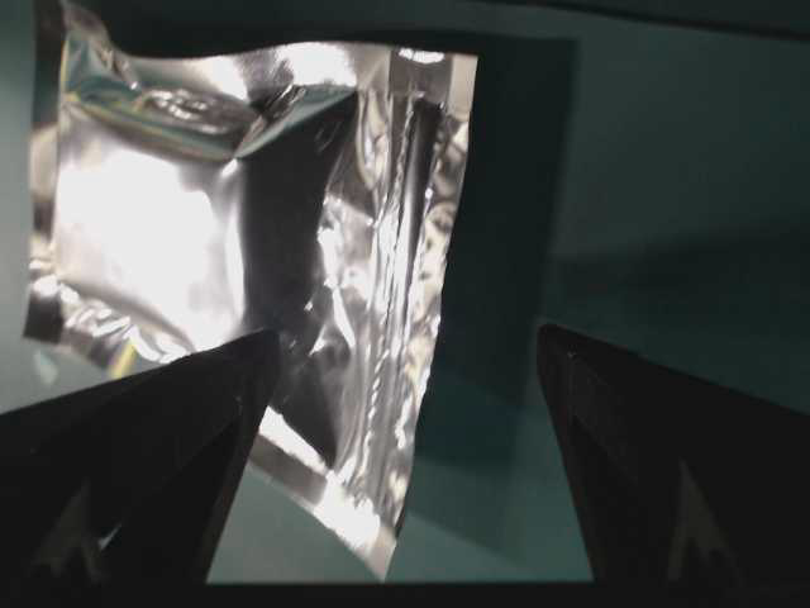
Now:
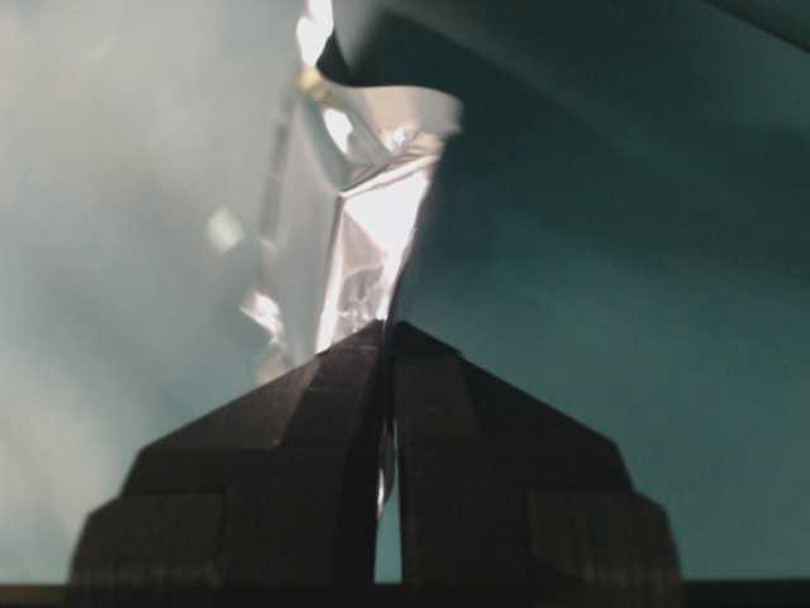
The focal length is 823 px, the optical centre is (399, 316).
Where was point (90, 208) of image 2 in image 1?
out of view
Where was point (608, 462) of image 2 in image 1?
on the gripper
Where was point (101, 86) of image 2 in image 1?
out of view
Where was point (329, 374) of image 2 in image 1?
on the gripper
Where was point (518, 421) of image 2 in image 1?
on the gripper
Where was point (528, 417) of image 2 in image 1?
on the gripper
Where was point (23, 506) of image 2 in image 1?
out of view
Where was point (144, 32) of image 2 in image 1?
out of view
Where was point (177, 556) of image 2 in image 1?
on the gripper
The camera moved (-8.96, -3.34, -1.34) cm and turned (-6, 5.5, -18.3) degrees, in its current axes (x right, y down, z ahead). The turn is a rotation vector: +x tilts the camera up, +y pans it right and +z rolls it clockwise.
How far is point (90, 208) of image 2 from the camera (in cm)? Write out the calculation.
Match in image 1: out of view, so can't triangulate
Estimated depth ≈ 35.3 cm
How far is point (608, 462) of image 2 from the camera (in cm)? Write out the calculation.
Match in image 1: it moves with the camera, so can't triangulate
Estimated depth ≈ 8.6 cm
